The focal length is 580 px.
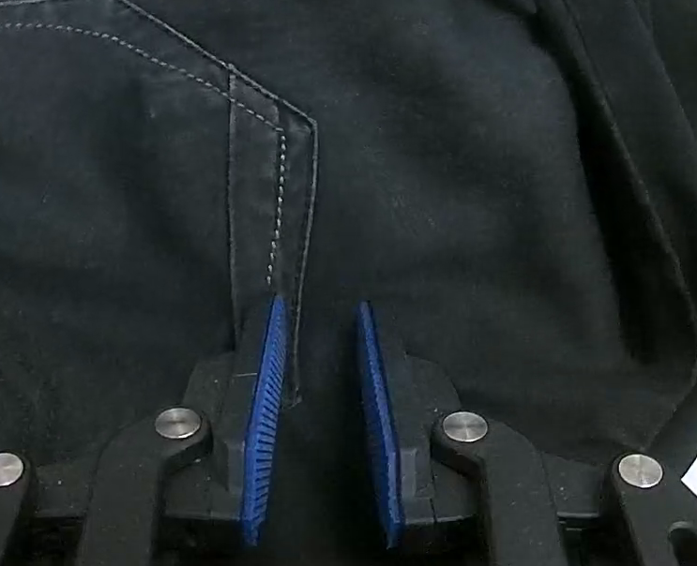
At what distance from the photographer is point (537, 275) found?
0.140 metres

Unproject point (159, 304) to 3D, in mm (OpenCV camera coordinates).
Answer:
(-40, 5, 121)

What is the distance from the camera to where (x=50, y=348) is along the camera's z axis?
11.0 centimetres

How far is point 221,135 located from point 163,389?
5.9 cm

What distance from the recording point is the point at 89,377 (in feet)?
0.370

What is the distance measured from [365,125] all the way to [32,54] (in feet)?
0.279

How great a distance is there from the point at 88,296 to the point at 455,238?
84 mm

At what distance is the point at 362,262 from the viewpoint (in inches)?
5.12

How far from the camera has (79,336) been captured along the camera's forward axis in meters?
0.113

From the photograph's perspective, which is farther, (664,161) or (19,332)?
(664,161)

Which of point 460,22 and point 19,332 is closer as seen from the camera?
point 19,332

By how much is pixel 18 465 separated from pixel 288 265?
0.241ft

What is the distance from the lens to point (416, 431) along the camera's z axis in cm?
8.6

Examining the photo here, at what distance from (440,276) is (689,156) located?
0.301 ft

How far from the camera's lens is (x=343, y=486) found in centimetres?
11.9

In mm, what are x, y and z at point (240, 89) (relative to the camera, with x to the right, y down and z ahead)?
(-26, -47, 135)

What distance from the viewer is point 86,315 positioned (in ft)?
0.376

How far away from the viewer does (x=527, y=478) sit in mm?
74

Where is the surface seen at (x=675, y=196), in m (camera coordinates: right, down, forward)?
(0.099, -0.022, 0.155)

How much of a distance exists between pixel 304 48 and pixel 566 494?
0.393 ft
